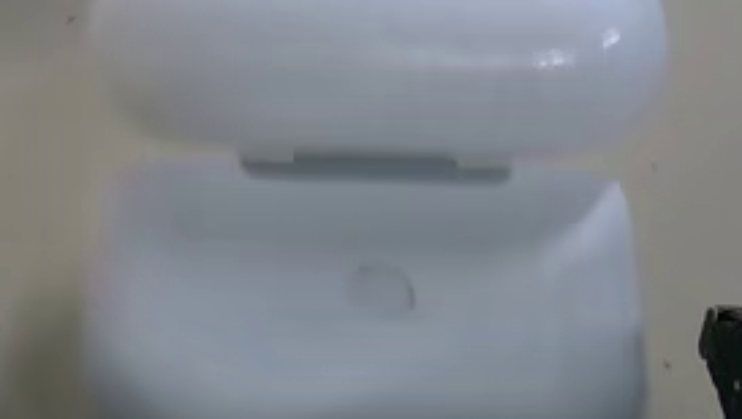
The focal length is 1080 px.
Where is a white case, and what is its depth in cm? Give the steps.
Position in the image: (360, 322)
Edge pixels: (107, 219), (629, 226)
Size in the image = sqrt((629 - 107)**2 + (226 - 219)**2) = 522 px
True size ~ 4.9 cm
Depth = focal length * true size / size in the image = 1080 * 4.9 / 522 = 10.1 cm
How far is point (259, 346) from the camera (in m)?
0.095
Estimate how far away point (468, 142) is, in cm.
9.9
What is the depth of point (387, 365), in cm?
9.3
